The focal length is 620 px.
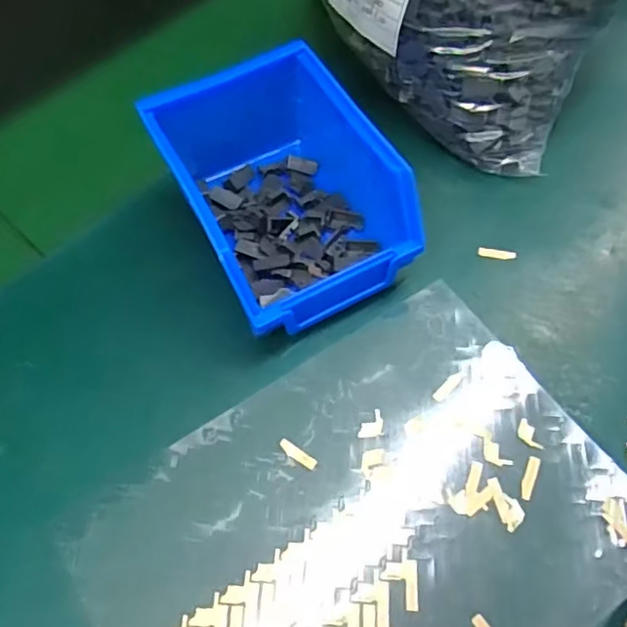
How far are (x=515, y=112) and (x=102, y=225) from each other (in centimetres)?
26.4

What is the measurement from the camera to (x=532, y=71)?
36.9cm

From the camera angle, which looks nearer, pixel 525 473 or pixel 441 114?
pixel 525 473

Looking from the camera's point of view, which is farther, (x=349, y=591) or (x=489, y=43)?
(x=489, y=43)

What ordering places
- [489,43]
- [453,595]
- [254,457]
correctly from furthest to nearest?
[489,43]
[254,457]
[453,595]

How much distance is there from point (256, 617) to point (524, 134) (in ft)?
1.04

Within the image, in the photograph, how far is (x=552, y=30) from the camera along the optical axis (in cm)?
35.6

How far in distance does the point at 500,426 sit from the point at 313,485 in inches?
4.01

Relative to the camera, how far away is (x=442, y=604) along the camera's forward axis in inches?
11.22

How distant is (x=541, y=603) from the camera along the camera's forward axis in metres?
0.28

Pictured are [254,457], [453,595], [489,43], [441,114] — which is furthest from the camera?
[441,114]

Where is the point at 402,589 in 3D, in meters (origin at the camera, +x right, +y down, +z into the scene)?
(0.042, 0.128, 0.288)

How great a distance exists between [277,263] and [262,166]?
0.245 feet

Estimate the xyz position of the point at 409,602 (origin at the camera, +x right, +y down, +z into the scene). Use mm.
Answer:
(44, 133, 285)

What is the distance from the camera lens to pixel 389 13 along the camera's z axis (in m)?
0.37

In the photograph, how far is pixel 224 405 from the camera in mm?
331

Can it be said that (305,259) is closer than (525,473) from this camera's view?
No

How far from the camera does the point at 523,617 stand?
0.28 meters

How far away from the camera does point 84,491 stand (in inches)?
12.37

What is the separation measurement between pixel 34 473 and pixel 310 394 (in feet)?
0.49

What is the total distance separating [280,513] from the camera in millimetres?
303

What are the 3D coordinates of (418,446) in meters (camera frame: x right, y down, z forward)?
(0.054, 0.069, 0.320)

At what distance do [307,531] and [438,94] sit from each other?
0.27 metres
